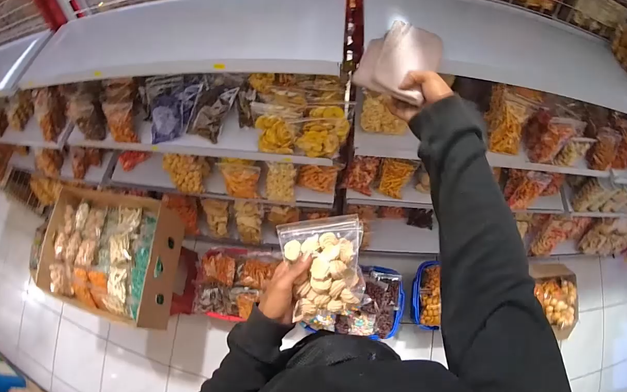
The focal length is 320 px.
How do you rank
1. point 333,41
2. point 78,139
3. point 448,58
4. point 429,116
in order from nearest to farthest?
point 429,116, point 333,41, point 448,58, point 78,139

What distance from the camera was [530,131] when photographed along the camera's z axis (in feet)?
2.492

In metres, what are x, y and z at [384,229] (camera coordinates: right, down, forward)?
(0.325, 0.158, 1.444)

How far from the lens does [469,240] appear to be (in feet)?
1.236

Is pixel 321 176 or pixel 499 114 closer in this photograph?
pixel 499 114

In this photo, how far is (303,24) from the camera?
0.578 m

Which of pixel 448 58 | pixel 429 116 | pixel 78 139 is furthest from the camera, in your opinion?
pixel 78 139

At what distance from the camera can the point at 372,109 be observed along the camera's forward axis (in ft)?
2.481

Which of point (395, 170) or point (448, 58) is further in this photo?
point (395, 170)

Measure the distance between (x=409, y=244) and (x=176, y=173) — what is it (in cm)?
109.5

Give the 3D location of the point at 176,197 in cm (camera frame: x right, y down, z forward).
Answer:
(-61.2, 1.6, 133.5)

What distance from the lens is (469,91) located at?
804 mm

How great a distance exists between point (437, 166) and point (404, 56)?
0.646 feet

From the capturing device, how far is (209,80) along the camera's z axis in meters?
0.806

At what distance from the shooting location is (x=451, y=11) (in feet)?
2.133

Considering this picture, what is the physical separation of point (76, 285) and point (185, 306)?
593 mm

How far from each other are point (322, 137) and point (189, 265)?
100.5cm

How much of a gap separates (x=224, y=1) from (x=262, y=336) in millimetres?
756

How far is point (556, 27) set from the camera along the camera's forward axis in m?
0.610

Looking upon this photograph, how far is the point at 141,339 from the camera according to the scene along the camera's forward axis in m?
1.368

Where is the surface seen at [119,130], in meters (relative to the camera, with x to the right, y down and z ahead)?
(-0.554, -0.176, 0.772)

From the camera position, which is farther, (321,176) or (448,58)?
(321,176)

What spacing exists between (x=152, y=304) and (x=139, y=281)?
0.090 m
